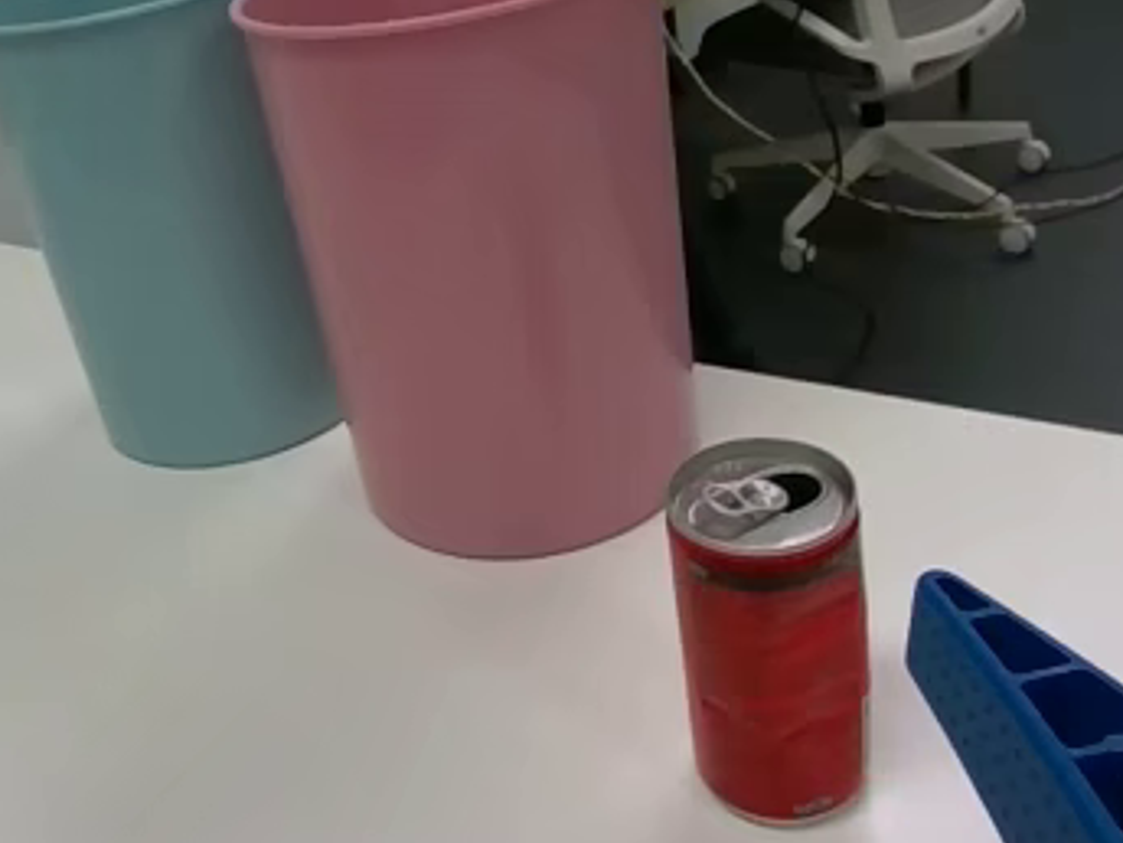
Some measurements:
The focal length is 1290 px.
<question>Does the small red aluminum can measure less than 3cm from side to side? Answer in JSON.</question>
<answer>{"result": false}</answer>
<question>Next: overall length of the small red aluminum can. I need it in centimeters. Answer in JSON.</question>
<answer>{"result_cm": 11.2}</answer>
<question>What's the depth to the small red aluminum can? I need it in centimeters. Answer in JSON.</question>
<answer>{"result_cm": 34.0}</answer>
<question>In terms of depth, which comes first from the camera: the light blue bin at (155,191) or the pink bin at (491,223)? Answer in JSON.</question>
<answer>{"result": "pink bin"}</answer>
